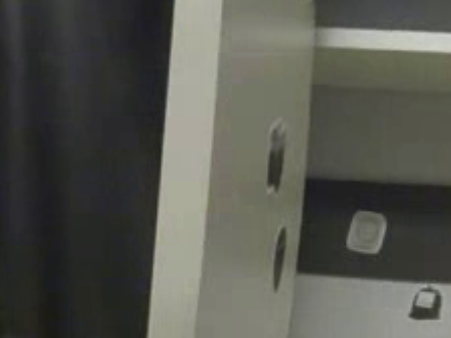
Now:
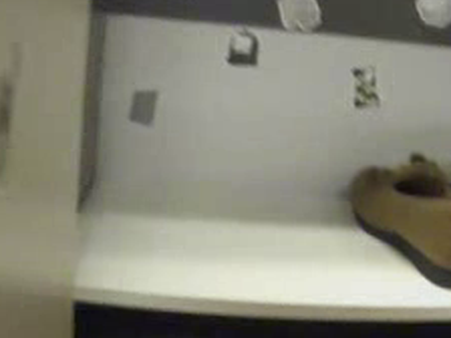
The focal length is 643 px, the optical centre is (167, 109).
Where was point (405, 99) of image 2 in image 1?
out of view
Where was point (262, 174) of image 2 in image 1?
out of view
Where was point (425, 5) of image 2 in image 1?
out of view
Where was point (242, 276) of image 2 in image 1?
out of view
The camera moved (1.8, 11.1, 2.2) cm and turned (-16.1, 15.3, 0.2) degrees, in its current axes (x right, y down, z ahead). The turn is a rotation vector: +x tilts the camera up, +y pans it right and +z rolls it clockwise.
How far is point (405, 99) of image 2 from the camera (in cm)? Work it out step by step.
Same point in image 1: out of view, so can't triangulate
Depth ≈ 66.8 cm
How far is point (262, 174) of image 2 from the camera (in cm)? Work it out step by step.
Same point in image 1: out of view, so can't triangulate
Depth ≈ 68.1 cm
